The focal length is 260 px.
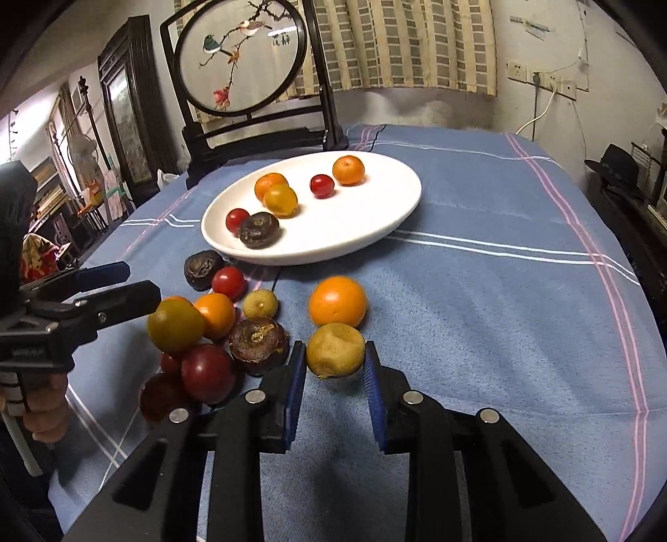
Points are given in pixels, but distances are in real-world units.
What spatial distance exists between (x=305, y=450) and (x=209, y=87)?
2.027 ft

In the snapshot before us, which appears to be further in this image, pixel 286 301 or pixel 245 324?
pixel 286 301

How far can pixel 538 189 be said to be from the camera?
0.271m

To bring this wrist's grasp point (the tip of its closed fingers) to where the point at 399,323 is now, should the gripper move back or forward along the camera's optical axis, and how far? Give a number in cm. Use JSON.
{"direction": "forward", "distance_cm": 4.6}

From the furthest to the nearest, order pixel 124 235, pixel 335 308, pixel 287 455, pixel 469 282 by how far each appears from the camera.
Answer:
pixel 124 235
pixel 469 282
pixel 335 308
pixel 287 455

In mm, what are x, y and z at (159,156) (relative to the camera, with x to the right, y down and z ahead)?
(-1104, -804, 1190)

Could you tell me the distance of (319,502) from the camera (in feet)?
0.324

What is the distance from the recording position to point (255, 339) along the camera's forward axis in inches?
6.37

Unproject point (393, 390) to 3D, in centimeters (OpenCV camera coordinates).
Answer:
(2.0, 3.7, 8.1)

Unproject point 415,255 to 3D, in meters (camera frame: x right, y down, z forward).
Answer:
(0.072, -0.025, 0.220)

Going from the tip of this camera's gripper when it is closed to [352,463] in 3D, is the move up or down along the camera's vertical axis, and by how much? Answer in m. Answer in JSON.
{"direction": "down", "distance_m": 0.060}

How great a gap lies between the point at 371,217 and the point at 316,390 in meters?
0.186

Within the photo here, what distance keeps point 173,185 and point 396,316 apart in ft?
2.138

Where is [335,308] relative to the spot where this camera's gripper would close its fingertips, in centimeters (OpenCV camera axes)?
(-0.1, -2.1, 2.9)

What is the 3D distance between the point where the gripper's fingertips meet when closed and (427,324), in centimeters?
7.5

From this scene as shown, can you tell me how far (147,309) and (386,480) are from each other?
0.516 feet

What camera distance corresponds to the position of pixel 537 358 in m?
0.128

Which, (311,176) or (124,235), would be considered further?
(124,235)

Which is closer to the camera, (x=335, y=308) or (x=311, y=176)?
(x=335, y=308)

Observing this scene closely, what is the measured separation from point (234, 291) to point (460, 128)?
3.630 feet

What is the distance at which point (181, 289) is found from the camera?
0.241m

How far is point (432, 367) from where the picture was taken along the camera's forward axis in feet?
0.483

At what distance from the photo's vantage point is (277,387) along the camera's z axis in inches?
3.30

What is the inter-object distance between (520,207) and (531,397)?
0.243 meters

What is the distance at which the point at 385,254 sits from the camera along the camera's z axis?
226 mm

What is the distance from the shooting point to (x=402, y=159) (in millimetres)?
395

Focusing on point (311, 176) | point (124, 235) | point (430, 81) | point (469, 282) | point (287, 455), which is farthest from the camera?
point (430, 81)
